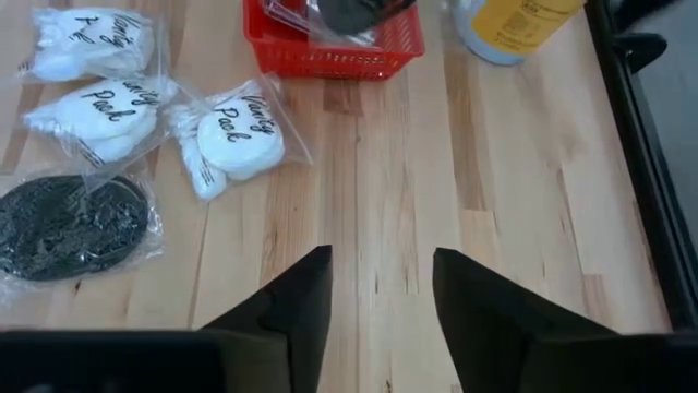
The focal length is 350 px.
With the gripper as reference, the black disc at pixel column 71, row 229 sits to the left.
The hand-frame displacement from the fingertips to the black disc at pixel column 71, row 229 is 20.0 cm left, 4.8 cm down and 12.0 cm forward.
